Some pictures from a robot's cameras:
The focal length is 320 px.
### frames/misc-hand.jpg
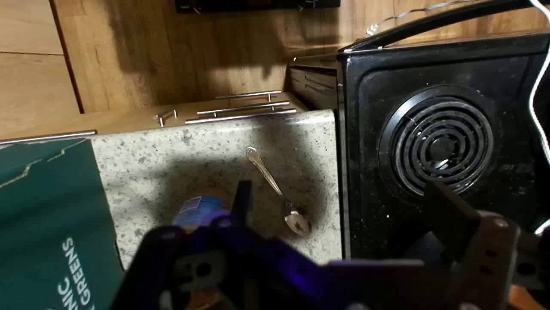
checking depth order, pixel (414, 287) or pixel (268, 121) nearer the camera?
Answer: pixel (414, 287)
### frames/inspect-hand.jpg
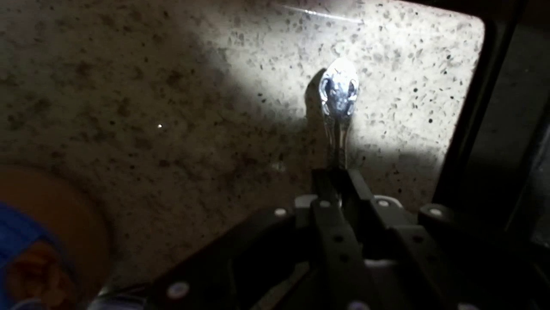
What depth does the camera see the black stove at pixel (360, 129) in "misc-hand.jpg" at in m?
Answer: 0.465
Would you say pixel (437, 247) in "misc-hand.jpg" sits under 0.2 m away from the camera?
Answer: No
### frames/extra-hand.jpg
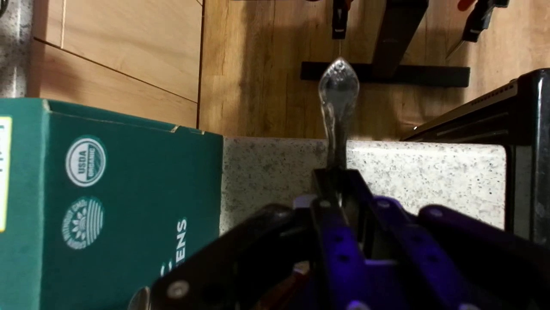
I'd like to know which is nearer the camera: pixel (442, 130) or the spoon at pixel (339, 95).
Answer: spoon at pixel (339, 95)
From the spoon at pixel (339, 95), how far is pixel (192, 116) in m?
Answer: 1.139
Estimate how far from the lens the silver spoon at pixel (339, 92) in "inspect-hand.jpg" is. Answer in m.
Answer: 0.168
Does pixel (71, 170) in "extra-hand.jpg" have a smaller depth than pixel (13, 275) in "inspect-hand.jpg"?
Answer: No
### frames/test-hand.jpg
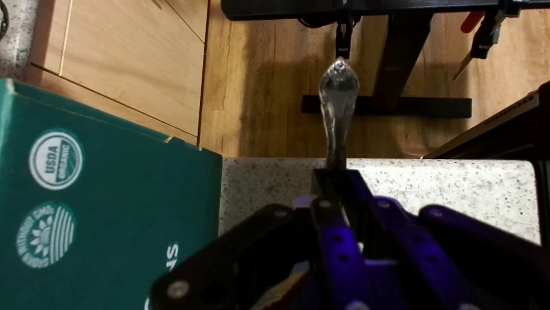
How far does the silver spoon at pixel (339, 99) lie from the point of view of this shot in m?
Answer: 0.168
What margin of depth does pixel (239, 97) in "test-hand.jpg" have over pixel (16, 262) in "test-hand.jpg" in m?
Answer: 1.164
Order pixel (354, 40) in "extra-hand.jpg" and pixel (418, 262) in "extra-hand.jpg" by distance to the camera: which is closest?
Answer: pixel (418, 262) in "extra-hand.jpg"
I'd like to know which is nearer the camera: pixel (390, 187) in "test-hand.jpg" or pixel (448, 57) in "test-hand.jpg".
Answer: pixel (390, 187) in "test-hand.jpg"
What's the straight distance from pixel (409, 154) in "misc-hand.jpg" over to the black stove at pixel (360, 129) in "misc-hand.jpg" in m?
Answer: 0.088
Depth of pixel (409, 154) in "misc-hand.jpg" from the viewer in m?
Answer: 0.481
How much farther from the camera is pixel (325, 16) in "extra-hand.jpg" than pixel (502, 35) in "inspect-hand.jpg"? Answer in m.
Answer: 1.093
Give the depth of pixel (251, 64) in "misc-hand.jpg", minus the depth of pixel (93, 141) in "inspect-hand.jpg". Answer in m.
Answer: 1.059
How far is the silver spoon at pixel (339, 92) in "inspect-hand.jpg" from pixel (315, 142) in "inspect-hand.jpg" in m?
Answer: 0.033
